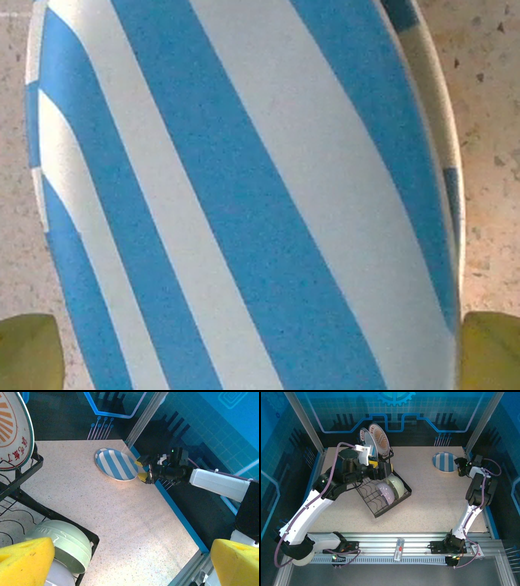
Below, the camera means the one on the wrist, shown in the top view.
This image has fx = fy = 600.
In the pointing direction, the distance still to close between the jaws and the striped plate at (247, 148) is seven centimetres.
